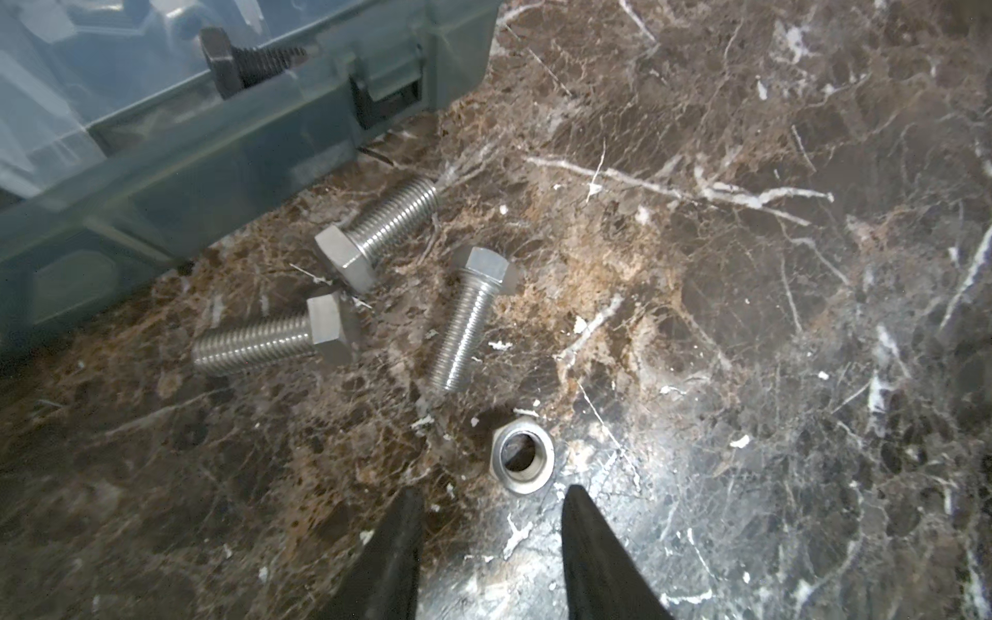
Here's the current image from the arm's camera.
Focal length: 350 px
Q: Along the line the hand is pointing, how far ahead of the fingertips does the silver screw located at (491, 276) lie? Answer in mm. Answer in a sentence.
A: Measured along the approach axis, the fingertips are short of the silver screw located at (491, 276) by 53 mm.
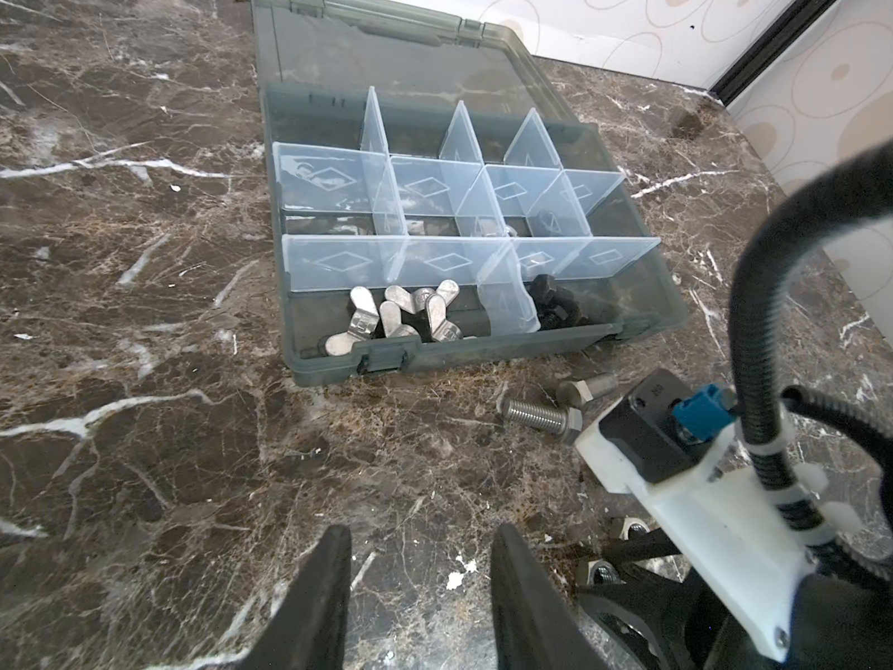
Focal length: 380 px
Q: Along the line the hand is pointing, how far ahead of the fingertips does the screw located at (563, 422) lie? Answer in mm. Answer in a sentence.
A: Measured along the approach axis, the fingertips are short of the screw located at (563, 422) by 139 mm.
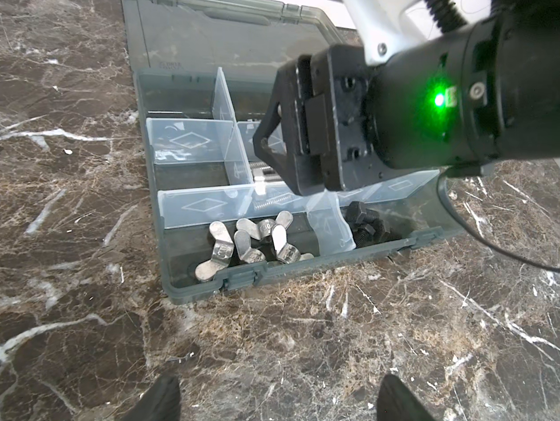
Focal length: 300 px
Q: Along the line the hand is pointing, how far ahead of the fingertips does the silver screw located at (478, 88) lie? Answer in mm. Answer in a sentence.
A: Measured along the approach axis, the fingertips are short of the silver screw located at (478, 88) by 62 mm.
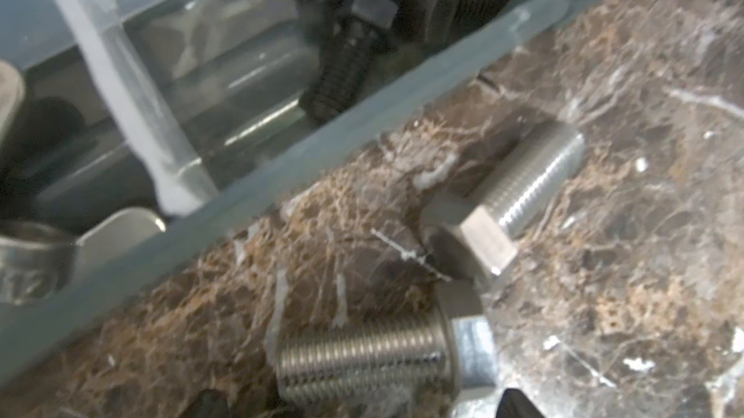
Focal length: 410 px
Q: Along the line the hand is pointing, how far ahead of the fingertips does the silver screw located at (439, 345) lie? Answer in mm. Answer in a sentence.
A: Measured along the approach axis, the fingertips are short of the silver screw located at (439, 345) by 6 mm.
